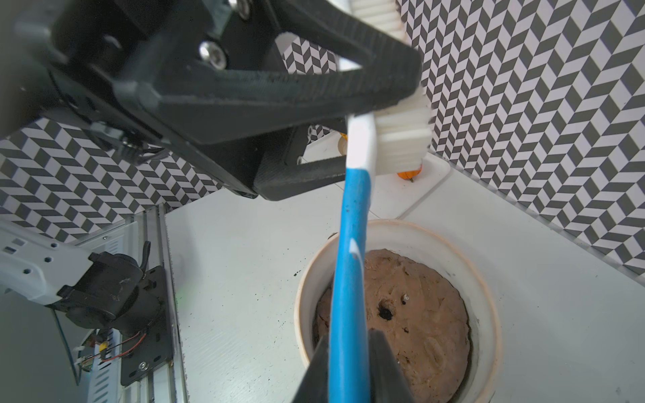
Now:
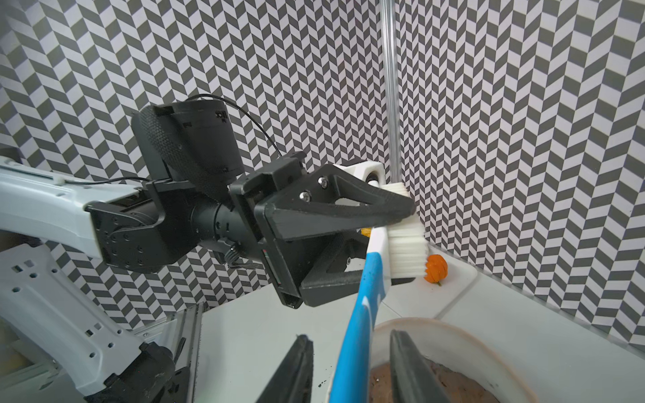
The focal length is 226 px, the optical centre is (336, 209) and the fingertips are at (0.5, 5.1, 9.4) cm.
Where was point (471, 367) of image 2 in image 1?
[433, 260]
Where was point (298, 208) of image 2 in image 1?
[205, 92]
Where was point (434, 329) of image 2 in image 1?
[404, 229]
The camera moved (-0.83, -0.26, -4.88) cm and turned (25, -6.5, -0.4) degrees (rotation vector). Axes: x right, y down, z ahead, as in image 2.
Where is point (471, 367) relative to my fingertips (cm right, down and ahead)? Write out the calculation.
Match in image 1: (433, 260)
Lens distortion: small, but non-square pixels can throw off triangulation
Depth by eye ~ 26.1 cm
Right of the camera ~ 15.5 cm
Down from the camera ~ 17.1 cm
Offset = (right, down, depth) - fingertips = (15.5, 17.1, 26.1) - (0.5, 5.1, 9.4) = (15.0, 12.0, 16.7) cm
If I closed now, would that point be between the fingertips? no
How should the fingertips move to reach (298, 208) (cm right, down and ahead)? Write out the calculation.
Match in image 1: (205, 92)
Lens distortion: small
Without the rotation = (205, 92) rotated by (-25, 6.5, 0.4) degrees = (250, 202)
Shift in x = 250 - 298 = -48 px
Pixels from centre = 250 - 336 = -86 px
Depth = (focal length * move right - pixels from centre * move ahead) / shift = (226 * (-0.83) - (-86) * (-4.88)) / (-48) = (-187.58 - 419.68) / (-48) = -607.26 / (-48) = 12.7 cm
Right of the camera = (x - centre x) * depth / focal length = (298 - 336) * 12.7 / 226 = -2.1 cm
Down from the camera = (y - centre y) * depth / focal length = (208 - 209) * 12.7 / 226 = -0.1 cm
Offset = (right, down, depth) - fingertips = (-2.1, -0.1, 12.7) - (0.5, 5.1, 9.4) = (-2.6, -5.2, 3.3) cm
If I closed now, would that point be between the fingertips? no
